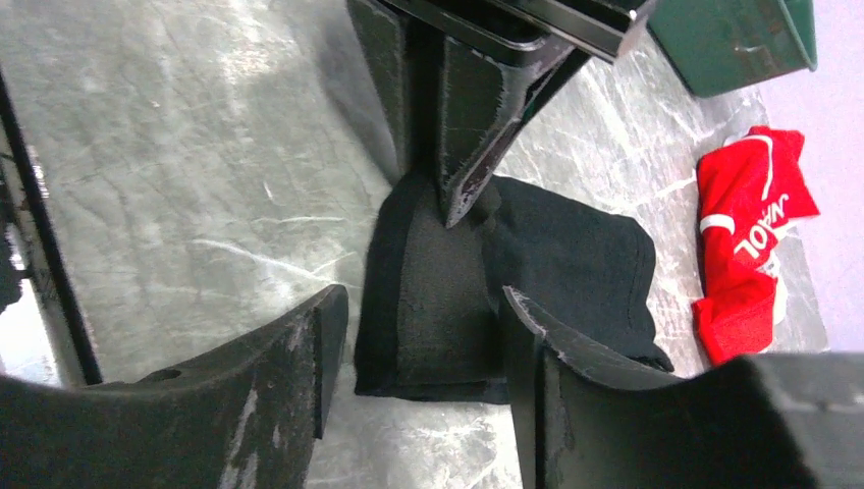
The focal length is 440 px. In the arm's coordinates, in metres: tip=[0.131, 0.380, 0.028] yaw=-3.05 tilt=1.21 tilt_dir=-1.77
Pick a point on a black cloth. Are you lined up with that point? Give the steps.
Black cloth: at (538, 243)
Spot straight below the gripper: (423, 297)
Error right in the picture: about 0.077 m
Error up in the picture: about 0.032 m
Picture right, in the arm's axes = (cos(yaw), sin(yaw)) = (cos(-3.05), sin(-3.05)) = (-0.996, -0.091)
Picture up, in the arm's axes = (-sin(yaw), cos(yaw)) = (0.091, -0.996)
Move = error right * picture right + error up * picture up = 0.077 * (-0.996, -0.091) + 0.032 * (0.091, -0.996) = (-0.074, -0.039) m
Goal = tip + move = (0.131, 0.380) + (-0.074, -0.039) = (0.057, 0.341) m
Distance to move = sqrt((-0.074)^2 + (-0.039)^2) = 0.084 m
Lined up (within 0.02 m)? 0.084 >= 0.02, so no
